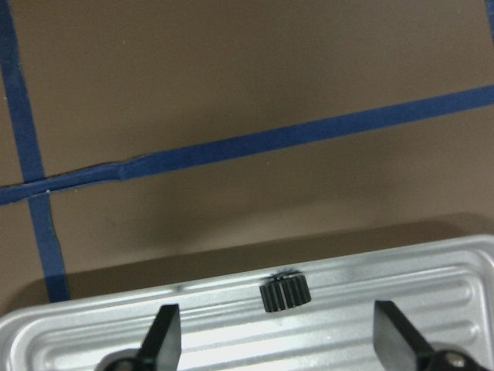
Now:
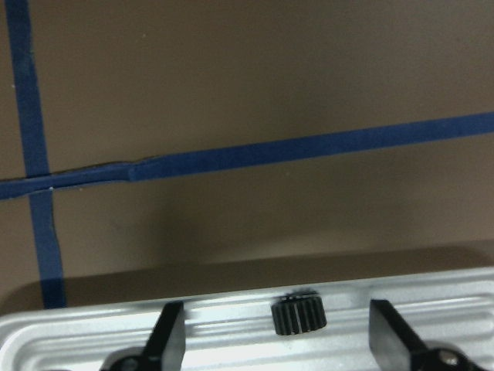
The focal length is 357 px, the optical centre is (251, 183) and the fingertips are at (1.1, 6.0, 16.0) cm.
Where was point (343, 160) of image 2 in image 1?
[319, 147]
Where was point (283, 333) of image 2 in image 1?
[271, 310]
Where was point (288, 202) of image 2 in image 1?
[270, 190]
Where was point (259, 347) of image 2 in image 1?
[252, 325]
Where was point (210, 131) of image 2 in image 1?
[192, 128]
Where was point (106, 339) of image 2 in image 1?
[110, 328]
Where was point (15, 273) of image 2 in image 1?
[20, 271]
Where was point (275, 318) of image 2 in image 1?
[263, 297]
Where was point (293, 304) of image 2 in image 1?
[278, 283]
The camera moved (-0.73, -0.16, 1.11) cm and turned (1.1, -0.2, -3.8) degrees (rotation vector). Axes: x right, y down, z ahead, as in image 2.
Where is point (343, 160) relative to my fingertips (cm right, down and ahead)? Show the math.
Same point in image 1: (319, 147)
Lens distortion: small
Corrected for the turn = (319, 147) rotated by (-1.1, 0.2, 3.8) degrees = (322, 159)
Shift in x = 322 − 343 = -21 px
Pixels from centre = 322 − 251 = 71 px
Depth = (focal length × move right − pixels from centre × move ahead) / shift = (357 × (-0.73) − 71 × 1.11) / (-21) = (-260.61 − 78.81) / (-21) = -339.42 / (-21) = 16.2 cm
Right of the camera = (x − centre x) × depth / focal length = (343 − 251) × 16.2 / 357 = 4.2 cm
Down from the camera = (y − centre y) × depth / focal length = (160 − 183) × 16.2 / 357 = -1.0 cm
Offset = (right, down, depth) − fingertips = (4.2, -1.0, 16.2) − (1.1, 6.0, 16.0) = (3.1, -7.0, 0.2) cm
If I closed now, would that point be between the fingertips? no
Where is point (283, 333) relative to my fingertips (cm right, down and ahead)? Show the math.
Same point in image 1: (271, 310)
Lens distortion: small
Corrected for the turn = (271, 310) rotated by (-1.1, 0.2, 3.8) degrees = (264, 319)
Shift in x = 264 − 283 = -19 px
Pixels from centre = 264 − 251 = 13 px
Depth = (focal length × move right − pixels from centre × move ahead) / shift = (357 × (-0.73) − 13 × 1.11) / (-19) = (-260.61 − 14.43) / (-19) = -275.04 / (-19) = 14.5 cm
Right of the camera = (x − centre x) × depth / focal length = (283 − 251) × 14.5 / 357 = 1.3 cm
Down from the camera = (y − centre y) × depth / focal length = (333 − 183) × 14.5 / 357 = 6.1 cm
Offset = (right, down, depth) − fingertips = (1.3, 6.1, 14.5) − (1.1, 6.0, 16.0) = (0.2, 0.1, -1.5) cm
If I closed now, would that point be between the fingertips? yes
